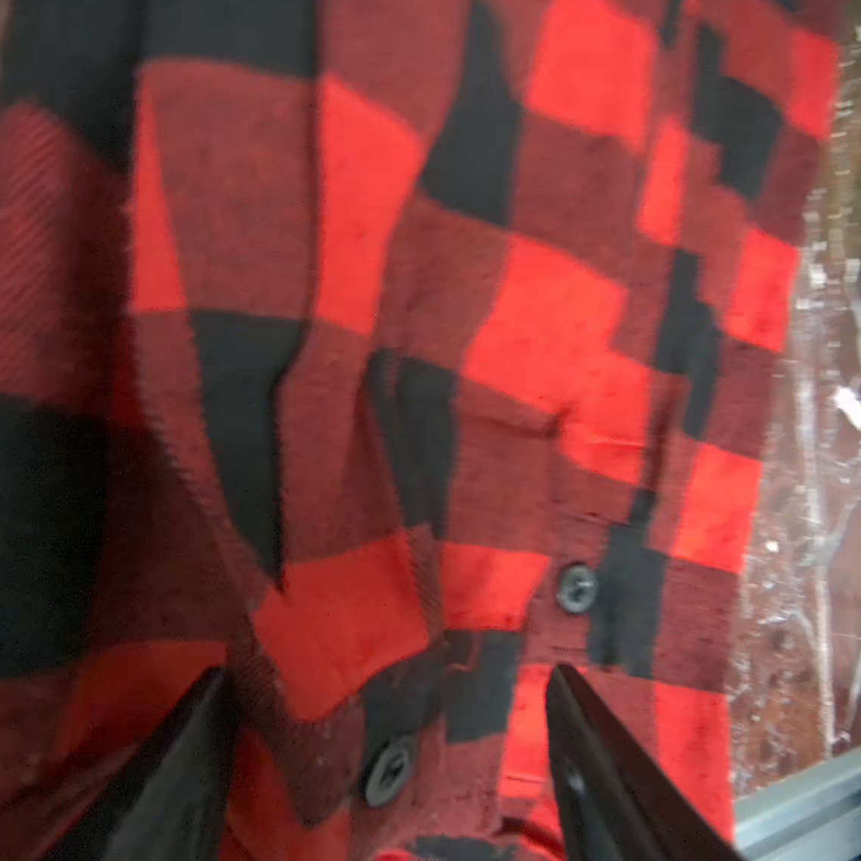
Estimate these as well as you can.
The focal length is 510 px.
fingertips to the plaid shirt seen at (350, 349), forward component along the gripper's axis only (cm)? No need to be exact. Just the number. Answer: 4
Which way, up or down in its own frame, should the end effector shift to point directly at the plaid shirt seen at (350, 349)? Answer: up
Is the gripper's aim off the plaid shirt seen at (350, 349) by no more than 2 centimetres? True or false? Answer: False
